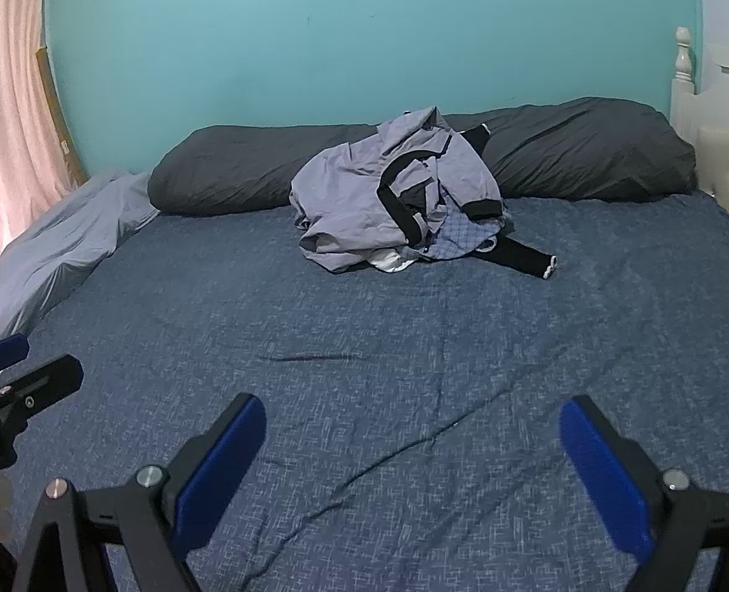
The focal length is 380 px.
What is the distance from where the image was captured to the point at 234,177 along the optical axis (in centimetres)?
109.7

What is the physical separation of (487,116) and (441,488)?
103.4cm

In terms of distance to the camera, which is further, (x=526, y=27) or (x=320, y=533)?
(x=526, y=27)

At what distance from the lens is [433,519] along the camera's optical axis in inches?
15.04

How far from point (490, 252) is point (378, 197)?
0.283 meters

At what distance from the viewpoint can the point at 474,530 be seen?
1.181ft

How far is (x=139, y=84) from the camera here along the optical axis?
1263 millimetres

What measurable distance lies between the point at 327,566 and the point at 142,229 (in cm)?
126.3

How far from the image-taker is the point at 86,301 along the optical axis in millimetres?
884

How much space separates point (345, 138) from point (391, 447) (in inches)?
36.50

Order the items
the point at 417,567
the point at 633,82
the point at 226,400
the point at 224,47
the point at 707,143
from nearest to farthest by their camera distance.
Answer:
the point at 417,567
the point at 226,400
the point at 707,143
the point at 633,82
the point at 224,47

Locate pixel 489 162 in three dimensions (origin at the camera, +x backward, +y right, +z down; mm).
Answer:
(-931, 328, -360)

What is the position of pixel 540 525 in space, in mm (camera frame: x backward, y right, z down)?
(-343, 192, 266)

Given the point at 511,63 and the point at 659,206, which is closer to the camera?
the point at 659,206

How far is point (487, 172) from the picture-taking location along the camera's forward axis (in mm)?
842

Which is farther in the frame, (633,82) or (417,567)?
(633,82)

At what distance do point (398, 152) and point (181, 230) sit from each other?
2.425 feet

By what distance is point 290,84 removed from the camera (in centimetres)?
118.5

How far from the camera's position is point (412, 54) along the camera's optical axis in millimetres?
1046

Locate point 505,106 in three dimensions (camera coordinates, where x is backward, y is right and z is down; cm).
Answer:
(-107.0, 44.6, -62.5)

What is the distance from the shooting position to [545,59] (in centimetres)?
94.1

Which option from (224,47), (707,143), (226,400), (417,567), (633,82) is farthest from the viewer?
(224,47)

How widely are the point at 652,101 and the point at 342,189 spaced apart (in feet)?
3.605
